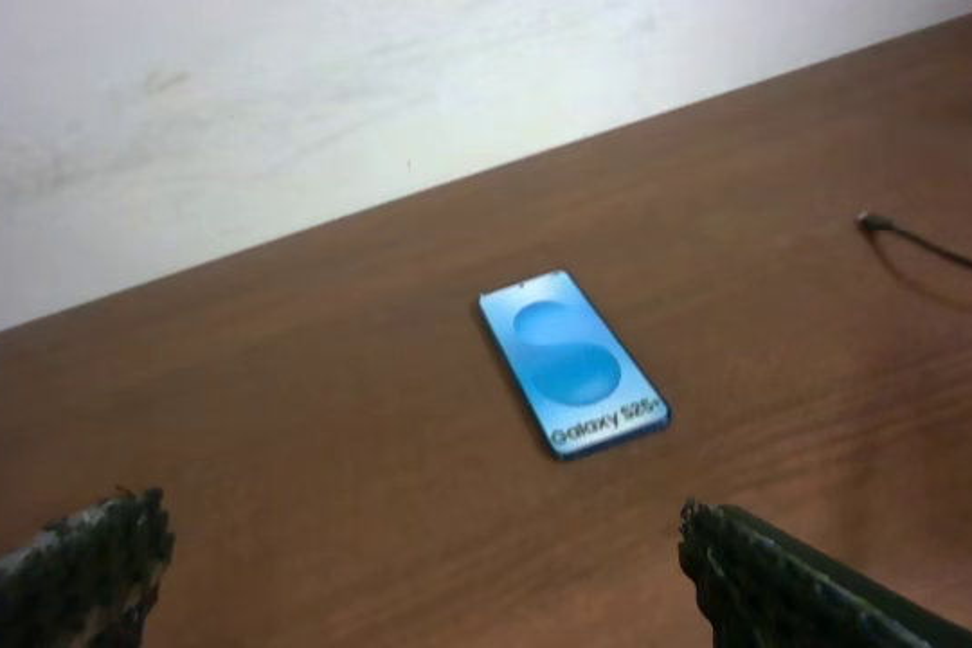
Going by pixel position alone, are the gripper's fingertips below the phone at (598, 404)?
Yes.

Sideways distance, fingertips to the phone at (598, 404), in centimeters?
Around 9.9 centimeters to the right.

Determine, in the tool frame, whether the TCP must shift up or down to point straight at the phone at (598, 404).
The gripper should go down.

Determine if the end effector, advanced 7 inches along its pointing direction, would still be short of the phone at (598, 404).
Yes.

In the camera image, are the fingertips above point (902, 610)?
Yes.

